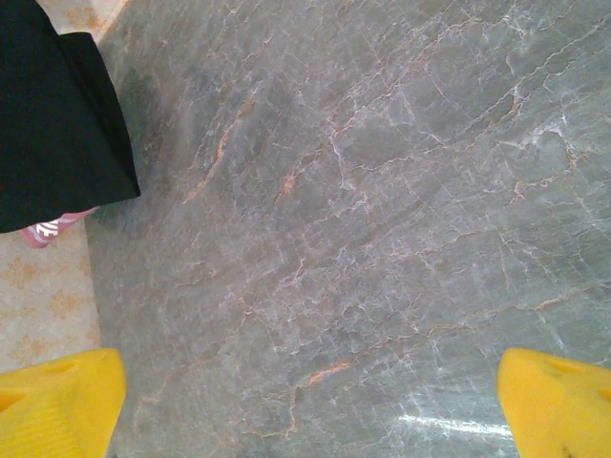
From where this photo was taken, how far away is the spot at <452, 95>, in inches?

9.7 inches.

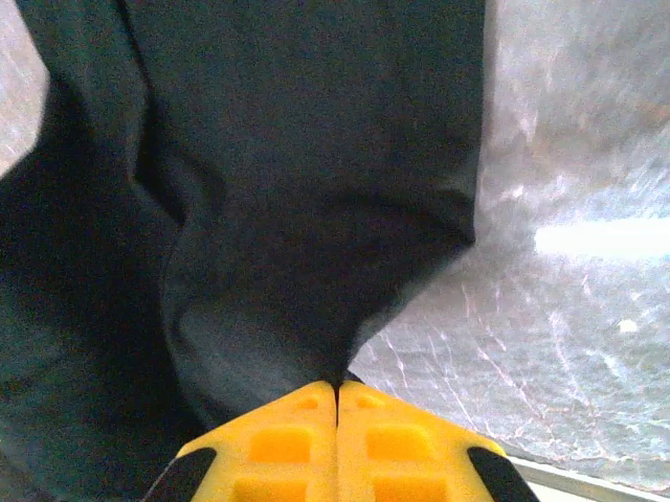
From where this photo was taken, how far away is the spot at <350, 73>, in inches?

5.5 inches.

